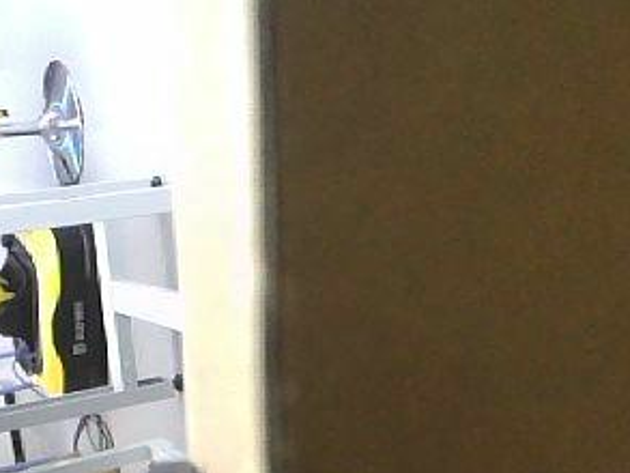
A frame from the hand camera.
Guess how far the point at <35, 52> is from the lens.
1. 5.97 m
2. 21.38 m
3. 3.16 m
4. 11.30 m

3

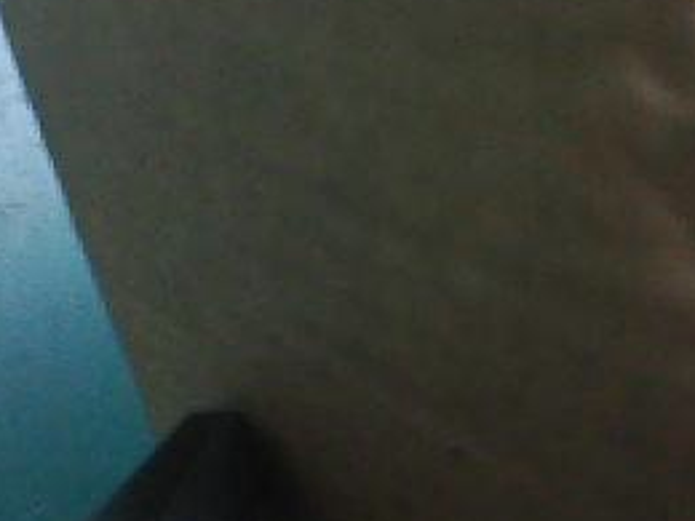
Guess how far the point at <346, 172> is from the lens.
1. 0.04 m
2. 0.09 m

2

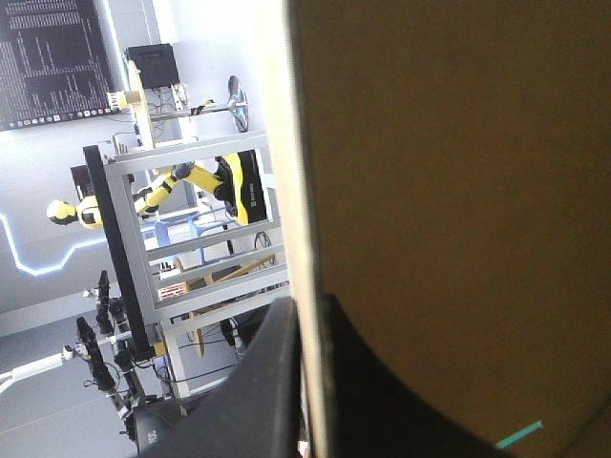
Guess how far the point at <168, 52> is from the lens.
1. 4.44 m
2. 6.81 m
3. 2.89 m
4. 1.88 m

1

